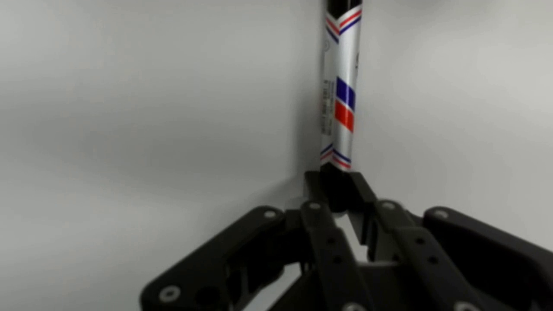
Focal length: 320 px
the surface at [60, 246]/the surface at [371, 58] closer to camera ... The surface at [371, 58]
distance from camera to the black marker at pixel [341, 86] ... 5.5 in
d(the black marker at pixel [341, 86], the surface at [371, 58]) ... 1.0 in
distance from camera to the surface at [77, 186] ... 6.8 in
